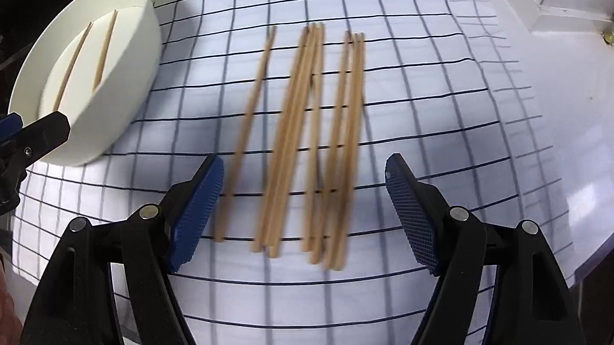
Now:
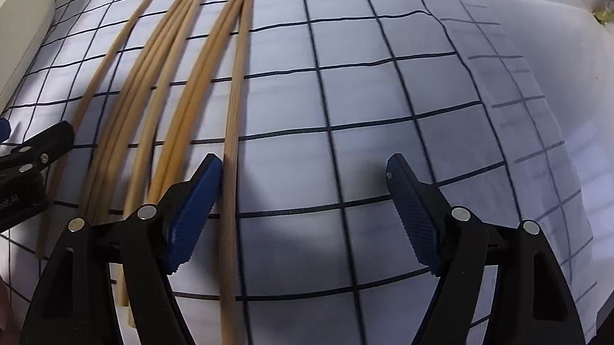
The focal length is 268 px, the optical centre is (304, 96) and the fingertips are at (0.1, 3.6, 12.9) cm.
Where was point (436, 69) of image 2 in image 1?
[473, 102]
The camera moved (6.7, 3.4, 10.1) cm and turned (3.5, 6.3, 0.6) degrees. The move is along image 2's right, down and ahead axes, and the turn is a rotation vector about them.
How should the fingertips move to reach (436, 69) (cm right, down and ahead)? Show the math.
Match in image 1: (473, 102)
Lens distortion: too large to triangulate
Estimated depth ≈ 15.0 cm
Right of the camera ≈ 8.1 cm
Down from the camera ≈ -1.6 cm
Offset = (right, down, depth) - fingertips = (8.1, -1.6, 15.0) - (0.1, 3.6, 12.9) = (8.0, -5.2, 2.1) cm
If I closed now, would that point be between the fingertips? no
